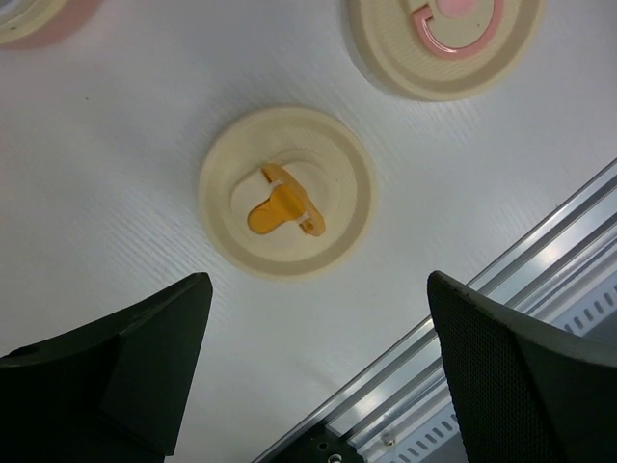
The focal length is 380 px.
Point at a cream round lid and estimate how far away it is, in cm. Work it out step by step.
Location: (287, 188)
Opposite edges: (199, 192), (375, 192)
Size in pixels = 375 - 199 = 176 px
Actual size ≈ 11.1 cm
Depth = focal length * actual size / size in pixels = 380 * 11.1 / 176 = 24.0 cm
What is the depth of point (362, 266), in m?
0.282
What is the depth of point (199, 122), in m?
0.228
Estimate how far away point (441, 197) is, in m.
0.272
